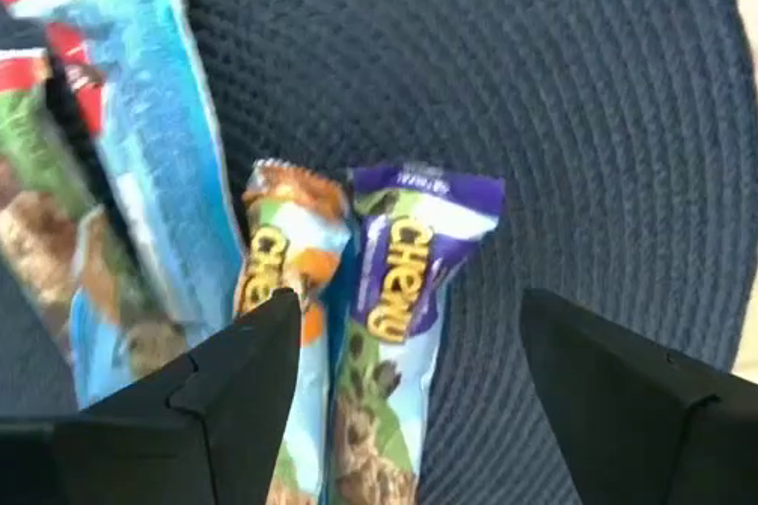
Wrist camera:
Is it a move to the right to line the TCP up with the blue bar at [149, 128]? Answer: No.
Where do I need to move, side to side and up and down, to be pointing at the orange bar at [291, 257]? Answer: Left 0.031 metres, up 0.007 metres.
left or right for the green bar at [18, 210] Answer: Left.
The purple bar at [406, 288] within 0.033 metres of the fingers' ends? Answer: Yes.
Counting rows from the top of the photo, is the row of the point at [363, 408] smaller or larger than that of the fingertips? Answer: Larger.
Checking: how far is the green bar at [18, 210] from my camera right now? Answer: 0.120 metres.
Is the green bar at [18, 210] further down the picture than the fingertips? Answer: No.
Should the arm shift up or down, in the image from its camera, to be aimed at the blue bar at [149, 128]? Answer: Up.
